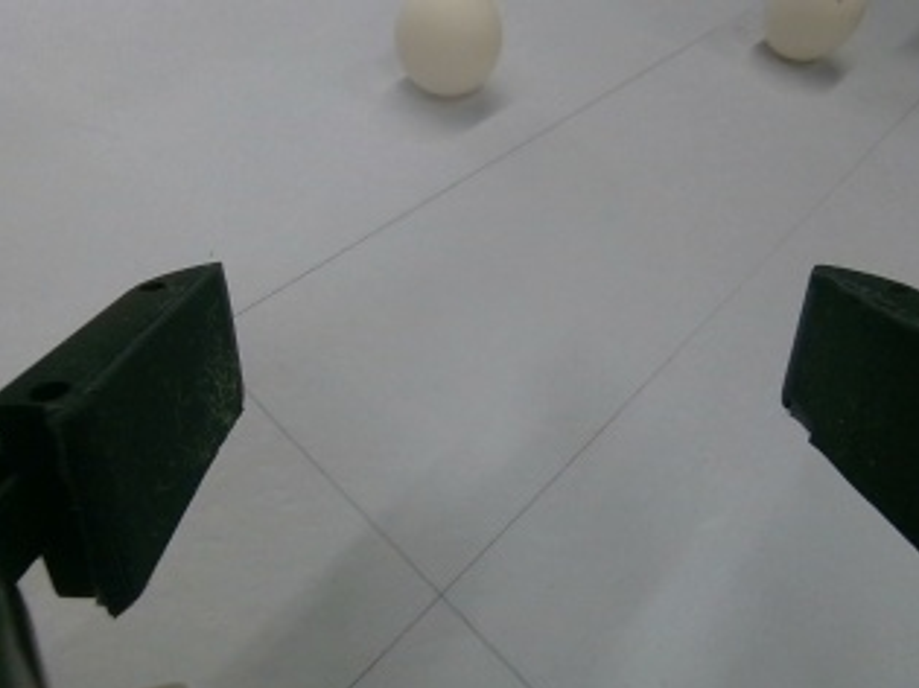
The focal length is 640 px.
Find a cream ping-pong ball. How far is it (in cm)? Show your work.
Location: (447, 30)
Opposite edges: (398, 48), (500, 48)
Apparent span = 500 - 398 = 102 px
Physical span ≈ 3.7 cm
Distance from the camera = focal length * physical span / apparent span = 640 * 3.7 / 102 = 23.2 cm
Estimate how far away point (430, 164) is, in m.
0.218
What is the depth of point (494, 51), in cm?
23.0
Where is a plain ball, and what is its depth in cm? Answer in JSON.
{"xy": [809, 36], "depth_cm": 26.6}
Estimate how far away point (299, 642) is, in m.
0.125
